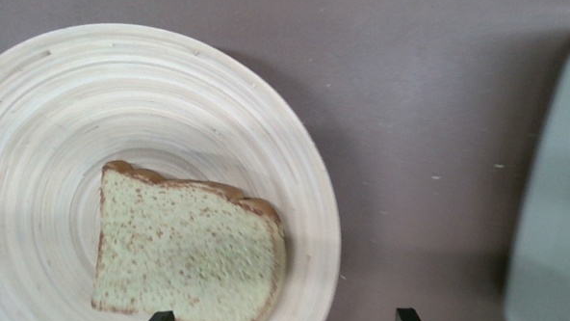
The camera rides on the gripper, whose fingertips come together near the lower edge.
Q: How far is the plate @ 278,199 from the end of the gripper fingers (centimetres)? Number only.
A: 11.9
Q: fingertips to the bread @ 183,247 under 10 centimetres? Return a boolean.
A: false
